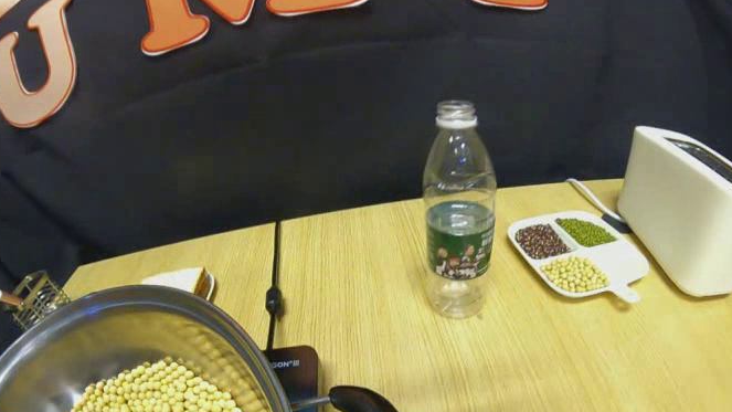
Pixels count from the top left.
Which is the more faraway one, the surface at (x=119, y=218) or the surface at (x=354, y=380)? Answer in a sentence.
In terms of distance to the camera, between the surface at (x=119, y=218) and the surface at (x=354, y=380) the larger belongs to the surface at (x=119, y=218).
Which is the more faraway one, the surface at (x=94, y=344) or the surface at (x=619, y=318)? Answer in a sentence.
In terms of distance to the camera, between the surface at (x=94, y=344) and the surface at (x=619, y=318) the larger belongs to the surface at (x=619, y=318).
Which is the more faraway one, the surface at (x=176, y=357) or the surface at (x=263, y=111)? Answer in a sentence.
In terms of distance to the camera, between the surface at (x=176, y=357) and the surface at (x=263, y=111) the larger belongs to the surface at (x=263, y=111).
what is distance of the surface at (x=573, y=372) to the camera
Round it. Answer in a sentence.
The surface at (x=573, y=372) has a depth from the camera of 10 in.
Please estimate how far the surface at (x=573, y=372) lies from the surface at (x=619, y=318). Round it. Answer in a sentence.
distance from the surface at (x=573, y=372) to the surface at (x=619, y=318) is roughly 4 in
